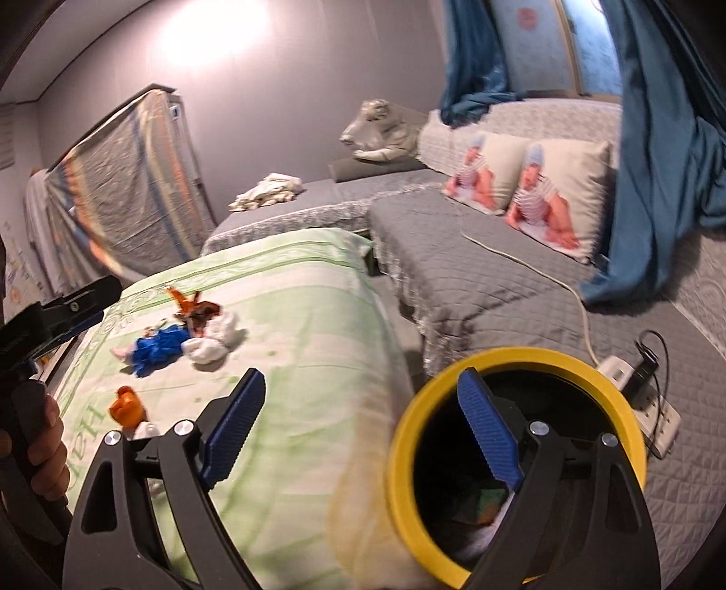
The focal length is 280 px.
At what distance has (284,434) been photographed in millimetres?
227

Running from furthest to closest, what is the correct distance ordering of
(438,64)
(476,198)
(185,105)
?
(438,64) > (185,105) > (476,198)

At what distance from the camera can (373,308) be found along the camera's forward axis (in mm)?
478

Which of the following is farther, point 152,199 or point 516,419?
point 152,199

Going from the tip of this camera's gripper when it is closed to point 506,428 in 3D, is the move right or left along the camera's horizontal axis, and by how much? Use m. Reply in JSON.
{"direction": "right", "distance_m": 0.044}

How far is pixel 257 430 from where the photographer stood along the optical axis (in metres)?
0.232

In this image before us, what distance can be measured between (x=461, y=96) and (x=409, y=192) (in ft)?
2.602

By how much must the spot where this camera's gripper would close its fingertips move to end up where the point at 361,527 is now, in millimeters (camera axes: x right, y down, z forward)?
(-2, 141, 29)

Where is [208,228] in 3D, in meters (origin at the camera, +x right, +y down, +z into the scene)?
(-1.178, -0.509, 1.860)

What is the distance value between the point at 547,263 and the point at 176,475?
813 mm

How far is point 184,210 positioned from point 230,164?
2.037ft

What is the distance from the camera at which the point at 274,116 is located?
6.048ft

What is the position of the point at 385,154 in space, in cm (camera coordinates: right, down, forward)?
(17.2, -105.0, 189.6)

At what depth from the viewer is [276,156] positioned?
2023 mm

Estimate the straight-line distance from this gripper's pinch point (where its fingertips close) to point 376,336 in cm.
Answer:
27.7

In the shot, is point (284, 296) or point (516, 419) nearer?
point (516, 419)

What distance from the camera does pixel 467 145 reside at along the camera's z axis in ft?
4.488

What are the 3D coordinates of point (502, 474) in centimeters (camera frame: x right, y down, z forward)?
(4.3, 5.5, 6.4)

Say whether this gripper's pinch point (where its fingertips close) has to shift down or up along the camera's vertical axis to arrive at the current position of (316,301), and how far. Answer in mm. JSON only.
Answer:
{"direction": "up", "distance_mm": 27}

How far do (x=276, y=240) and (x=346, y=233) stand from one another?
0.195 meters

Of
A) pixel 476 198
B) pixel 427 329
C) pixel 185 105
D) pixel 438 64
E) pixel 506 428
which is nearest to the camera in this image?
pixel 506 428

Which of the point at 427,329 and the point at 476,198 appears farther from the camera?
the point at 476,198

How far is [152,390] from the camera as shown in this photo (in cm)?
29.8

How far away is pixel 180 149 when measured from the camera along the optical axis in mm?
1522

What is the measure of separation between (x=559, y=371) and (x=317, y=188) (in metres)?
1.936

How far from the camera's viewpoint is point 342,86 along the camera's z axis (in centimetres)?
180.1

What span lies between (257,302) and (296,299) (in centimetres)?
7.3
